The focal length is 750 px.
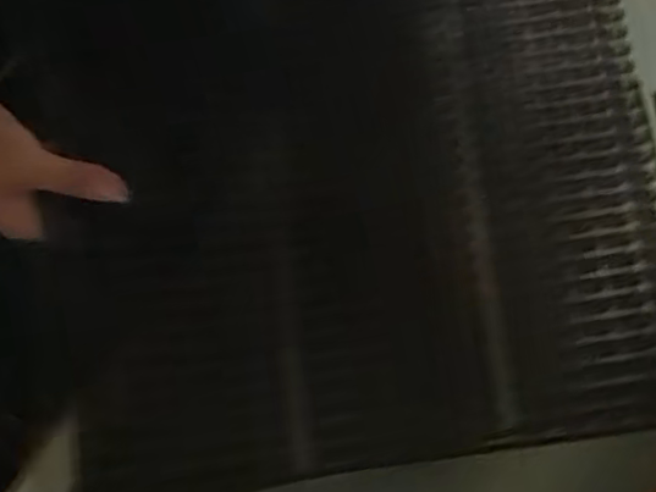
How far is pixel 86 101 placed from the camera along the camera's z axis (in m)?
0.54

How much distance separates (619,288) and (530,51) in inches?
7.10

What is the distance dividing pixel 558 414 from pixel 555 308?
2.62 inches

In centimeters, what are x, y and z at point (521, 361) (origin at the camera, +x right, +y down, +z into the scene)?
(12.7, 7.4, 47.9)

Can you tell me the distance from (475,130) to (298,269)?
154mm

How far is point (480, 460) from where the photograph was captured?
592 mm

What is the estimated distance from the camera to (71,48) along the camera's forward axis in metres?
0.54

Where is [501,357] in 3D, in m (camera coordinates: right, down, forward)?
(0.115, 0.071, 0.482)

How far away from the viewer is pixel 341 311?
515 millimetres

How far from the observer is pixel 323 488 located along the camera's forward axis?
58.8cm

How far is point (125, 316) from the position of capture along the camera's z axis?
1.666ft

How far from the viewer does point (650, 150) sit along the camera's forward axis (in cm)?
48.3

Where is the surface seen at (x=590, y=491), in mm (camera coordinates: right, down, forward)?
(203, 187, 567)

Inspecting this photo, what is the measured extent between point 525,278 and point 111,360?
0.26 m

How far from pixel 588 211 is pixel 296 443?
0.787ft

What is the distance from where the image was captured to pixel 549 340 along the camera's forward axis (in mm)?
478

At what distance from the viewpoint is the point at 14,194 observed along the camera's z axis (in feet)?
1.68
